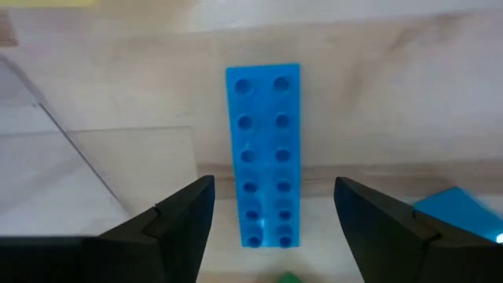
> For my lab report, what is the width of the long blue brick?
About 1.2 inches
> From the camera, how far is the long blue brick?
About 4.7 inches
